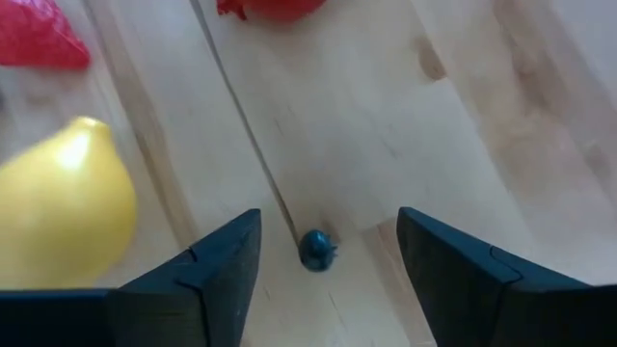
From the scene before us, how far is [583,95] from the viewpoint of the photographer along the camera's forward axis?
0.428ft

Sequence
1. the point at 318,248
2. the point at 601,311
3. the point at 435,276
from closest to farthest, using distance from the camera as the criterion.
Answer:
1. the point at 601,311
2. the point at 435,276
3. the point at 318,248

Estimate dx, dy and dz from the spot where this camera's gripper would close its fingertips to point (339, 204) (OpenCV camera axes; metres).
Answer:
(0.003, -0.006, 0.017)

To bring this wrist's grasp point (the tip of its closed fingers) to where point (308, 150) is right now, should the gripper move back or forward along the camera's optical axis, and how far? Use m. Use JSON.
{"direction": "forward", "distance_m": 0.019}

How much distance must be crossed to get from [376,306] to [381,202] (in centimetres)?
4.0

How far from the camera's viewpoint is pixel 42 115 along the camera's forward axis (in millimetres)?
130

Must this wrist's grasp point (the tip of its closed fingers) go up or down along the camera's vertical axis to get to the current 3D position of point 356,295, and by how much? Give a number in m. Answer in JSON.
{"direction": "down", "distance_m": 0.030}

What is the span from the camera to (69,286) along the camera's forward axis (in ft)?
0.326

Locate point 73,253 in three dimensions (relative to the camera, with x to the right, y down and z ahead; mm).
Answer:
(-71, 25, 94)

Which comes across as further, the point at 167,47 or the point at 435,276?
the point at 167,47

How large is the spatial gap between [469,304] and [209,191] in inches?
3.86

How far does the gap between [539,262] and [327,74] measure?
0.376 ft

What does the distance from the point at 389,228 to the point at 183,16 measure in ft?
0.410

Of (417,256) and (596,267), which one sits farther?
(596,267)

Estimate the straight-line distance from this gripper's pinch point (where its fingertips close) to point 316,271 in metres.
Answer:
0.023

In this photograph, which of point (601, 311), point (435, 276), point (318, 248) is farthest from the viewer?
point (318, 248)

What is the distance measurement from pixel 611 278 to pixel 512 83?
0.087m

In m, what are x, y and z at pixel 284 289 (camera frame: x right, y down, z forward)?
(-0.009, 0.046, 0.123)

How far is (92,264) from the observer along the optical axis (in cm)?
9.9

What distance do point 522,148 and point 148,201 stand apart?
15.5 centimetres

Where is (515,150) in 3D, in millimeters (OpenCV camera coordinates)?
(86, -9, 128)

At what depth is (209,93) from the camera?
0.430 feet

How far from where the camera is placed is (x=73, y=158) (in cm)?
9.8

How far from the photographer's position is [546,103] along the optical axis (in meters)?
0.130

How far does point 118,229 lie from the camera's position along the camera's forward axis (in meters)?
0.103

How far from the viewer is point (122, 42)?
133 mm
